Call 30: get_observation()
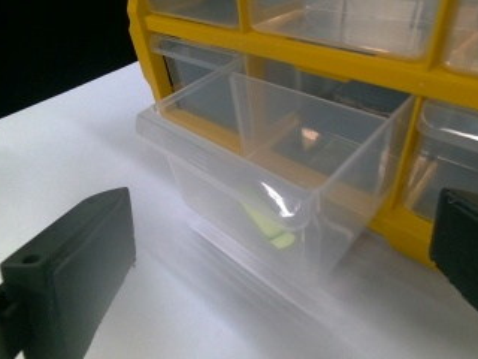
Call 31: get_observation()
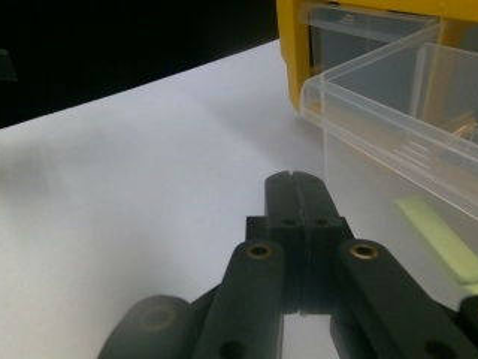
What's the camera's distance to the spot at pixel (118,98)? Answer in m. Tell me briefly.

Roughly 0.429 m.

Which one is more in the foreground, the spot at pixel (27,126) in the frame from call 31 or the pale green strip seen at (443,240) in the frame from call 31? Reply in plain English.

The pale green strip seen at (443,240) in the frame from call 31.

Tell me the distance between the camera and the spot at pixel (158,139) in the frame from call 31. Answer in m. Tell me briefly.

Depth: 0.325 m.

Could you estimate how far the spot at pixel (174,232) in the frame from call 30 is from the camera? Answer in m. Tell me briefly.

Maybe 0.249 m.

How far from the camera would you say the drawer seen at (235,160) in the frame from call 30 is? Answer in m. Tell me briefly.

0.141 m.

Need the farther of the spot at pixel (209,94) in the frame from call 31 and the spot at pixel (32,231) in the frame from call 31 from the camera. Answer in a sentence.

That's the spot at pixel (209,94) in the frame from call 31.

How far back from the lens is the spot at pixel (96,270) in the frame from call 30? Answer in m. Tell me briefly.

Estimated at 0.074 m.

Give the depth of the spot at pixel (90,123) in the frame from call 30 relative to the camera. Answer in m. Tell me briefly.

Looks like 0.399 m.

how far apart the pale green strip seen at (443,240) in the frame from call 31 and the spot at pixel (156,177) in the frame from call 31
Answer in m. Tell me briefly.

About 0.213 m apart.

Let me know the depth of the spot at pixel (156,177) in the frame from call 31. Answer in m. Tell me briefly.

0.276 m from the camera.

